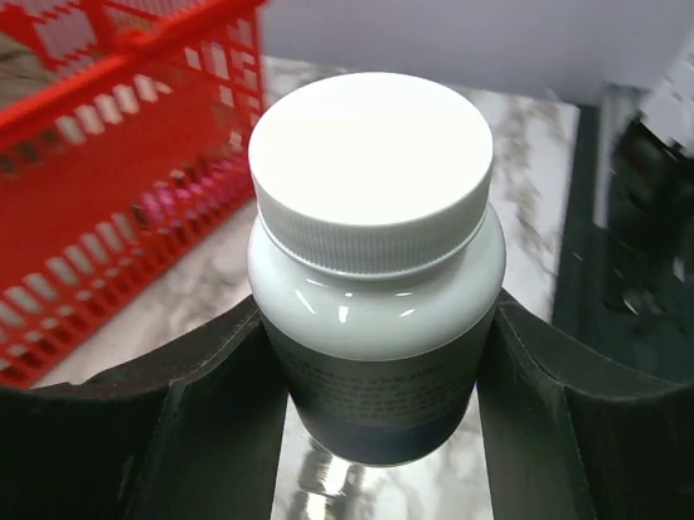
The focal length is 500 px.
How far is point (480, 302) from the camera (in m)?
0.09
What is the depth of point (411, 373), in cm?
8.8
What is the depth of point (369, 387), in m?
0.09
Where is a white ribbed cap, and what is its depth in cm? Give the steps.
Location: (370, 164)
Edge pixels: (252, 175), (490, 175)
Size in the image = 490 - 252 = 238 px
Physical size ≈ 3.5 cm
Distance = focal length × physical size / size in the image = 500 × 3.5 / 238 = 7.4 cm
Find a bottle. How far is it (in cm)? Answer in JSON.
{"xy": [375, 254], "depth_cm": 7.0}
